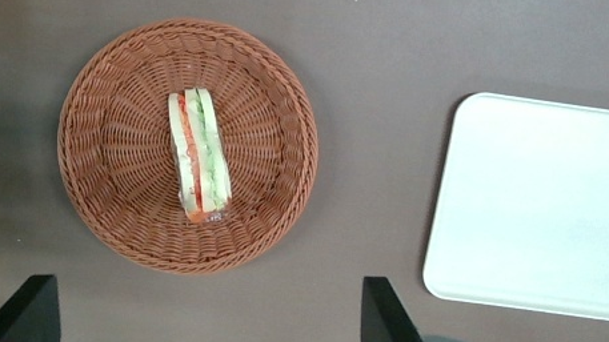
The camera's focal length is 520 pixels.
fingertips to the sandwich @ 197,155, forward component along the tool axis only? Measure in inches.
14.7
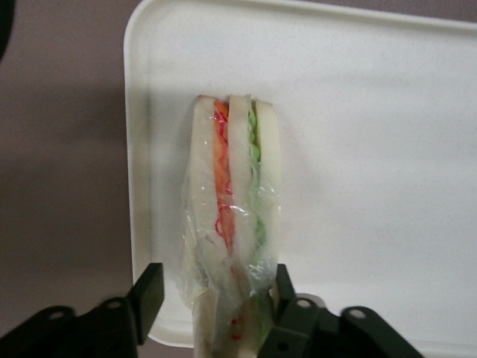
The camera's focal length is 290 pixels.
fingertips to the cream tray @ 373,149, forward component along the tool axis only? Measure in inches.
1.6
